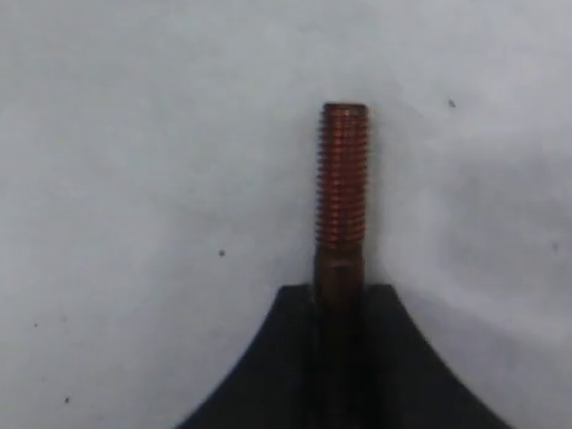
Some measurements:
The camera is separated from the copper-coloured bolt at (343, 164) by 4.4 in.
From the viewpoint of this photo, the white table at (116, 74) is 5.0 in away.
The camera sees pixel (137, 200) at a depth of 5.2 in.
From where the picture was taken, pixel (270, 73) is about 4.6 in away.
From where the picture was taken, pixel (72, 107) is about 5.2 in away.
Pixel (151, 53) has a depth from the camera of 4.8 in.
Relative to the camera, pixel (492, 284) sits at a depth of 4.6 in.
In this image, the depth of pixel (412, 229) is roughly 4.7 in.
